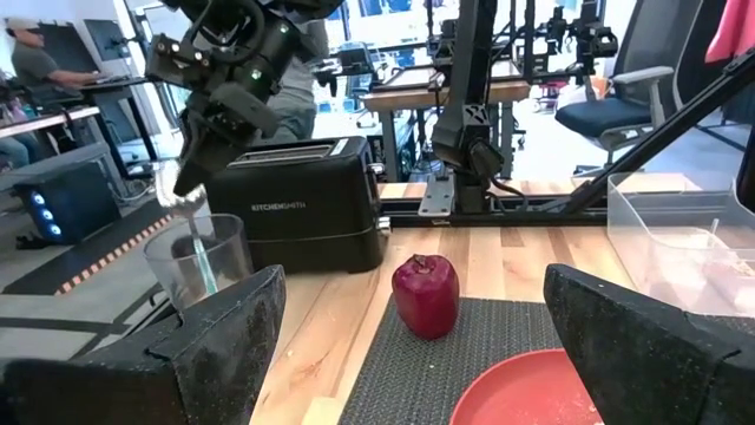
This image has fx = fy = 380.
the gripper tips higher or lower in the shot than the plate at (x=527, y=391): higher
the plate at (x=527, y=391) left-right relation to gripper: right
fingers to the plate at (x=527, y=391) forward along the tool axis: 0.145m
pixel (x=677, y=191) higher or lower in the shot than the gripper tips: higher
